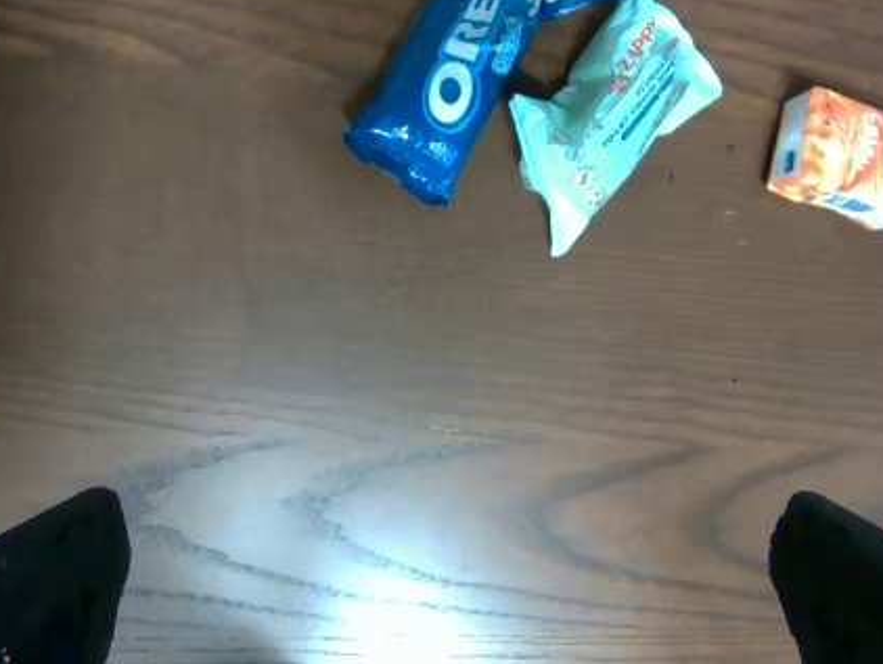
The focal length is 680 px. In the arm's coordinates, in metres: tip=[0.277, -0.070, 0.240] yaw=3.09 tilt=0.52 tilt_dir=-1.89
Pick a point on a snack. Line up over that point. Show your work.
Snack: at (643, 80)
Where the gripper would land: (371, 374)
Offset right in the picture ≈ 0.121 m
Offset up in the picture ≈ 0.139 m
Picture right, in the arm's axes = (cos(yaw), sin(yaw)) = (cos(3.09), sin(3.09)) = (-0.999, 0.052)
Picture up, in the arm's axes = (-sin(yaw), cos(yaw)) = (-0.052, -0.999)
Move = offset right * picture right + offset up * picture up = 0.121 * (-0.999, 0.052) + 0.139 * (-0.052, -0.999) = (-0.128, -0.133) m
Goal = tip + move = (0.277, -0.070) + (-0.128, -0.133) = (0.149, -0.203) m
Distance to move = sqrt((-0.128)^2 + (-0.133)^2) = 0.185 m
Already lined up (within 0.02 m)? 0.185 >= 0.02, so no
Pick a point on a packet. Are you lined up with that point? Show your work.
Packet: at (852, 151)
Where the gripper would land: (371, 374)
Offset right in the picture ≈ 0.240 m
Offset up in the picture ≈ 0.116 m
Picture right, in the arm's axes = (cos(yaw), sin(yaw)) = (cos(3.09), sin(3.09)) = (-0.999, 0.052)
Picture up, in the arm's axes = (-sin(yaw), cos(yaw)) = (-0.052, -0.999)
Move = offset right * picture right + offset up * picture up = 0.240 * (-0.999, 0.052) + 0.116 * (-0.052, -0.999) = (-0.246, -0.103) m
Goal = tip + move = (0.277, -0.070) + (-0.246, -0.103) = (0.031, -0.173) m
Distance to move = sqrt((-0.246)^2 + (-0.103)^2) = 0.267 m
Lined up (within 0.02 m)? 0.267 >= 0.02, so no
